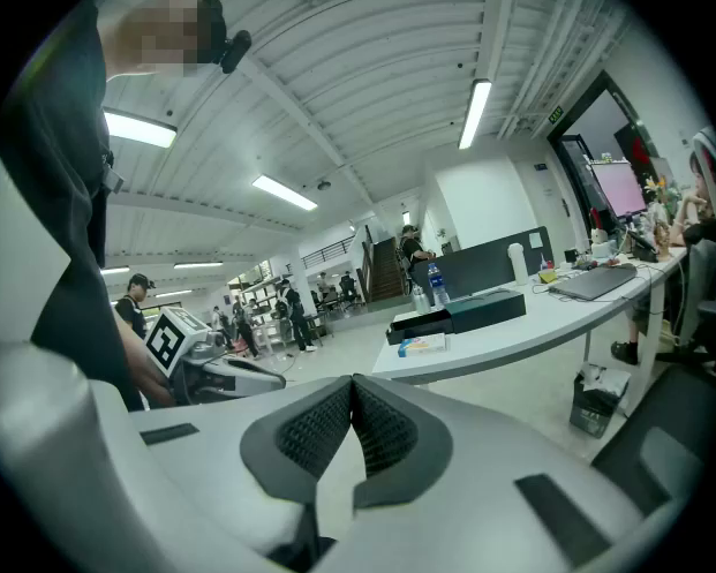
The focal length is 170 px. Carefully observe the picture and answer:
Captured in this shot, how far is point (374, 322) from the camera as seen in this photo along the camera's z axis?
154.93 inches

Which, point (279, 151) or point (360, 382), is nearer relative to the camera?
point (360, 382)

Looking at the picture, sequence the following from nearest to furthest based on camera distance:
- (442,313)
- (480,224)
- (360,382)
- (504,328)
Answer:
1. (360,382)
2. (504,328)
3. (442,313)
4. (480,224)

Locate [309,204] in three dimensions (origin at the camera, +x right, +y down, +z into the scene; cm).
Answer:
(-75.8, -128.8, 253.6)

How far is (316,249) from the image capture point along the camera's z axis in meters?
4.318

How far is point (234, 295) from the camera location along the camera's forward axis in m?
3.847

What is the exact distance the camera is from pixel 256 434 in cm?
4.5

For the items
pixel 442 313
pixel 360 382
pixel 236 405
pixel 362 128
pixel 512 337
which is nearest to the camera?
pixel 236 405

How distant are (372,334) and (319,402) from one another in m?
3.324

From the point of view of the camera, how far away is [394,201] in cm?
381.5

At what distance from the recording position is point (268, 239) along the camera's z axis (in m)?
4.019

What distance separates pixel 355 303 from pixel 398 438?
4.206 m

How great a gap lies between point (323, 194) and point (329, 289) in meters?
2.167

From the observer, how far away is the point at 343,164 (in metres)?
2.213

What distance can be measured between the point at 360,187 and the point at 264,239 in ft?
8.734

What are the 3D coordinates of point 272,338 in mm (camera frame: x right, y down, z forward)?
(-2109, 1291, 3974)

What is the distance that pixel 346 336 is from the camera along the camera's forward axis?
3.692 m

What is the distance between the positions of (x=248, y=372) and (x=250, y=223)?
3.632 m

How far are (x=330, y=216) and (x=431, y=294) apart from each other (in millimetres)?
3745

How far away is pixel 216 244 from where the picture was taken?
10.702 ft

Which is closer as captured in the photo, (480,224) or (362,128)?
(362,128)

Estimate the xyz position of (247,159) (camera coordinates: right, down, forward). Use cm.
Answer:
(-139.3, -160.7, 168.9)

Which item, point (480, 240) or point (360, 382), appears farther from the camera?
point (480, 240)
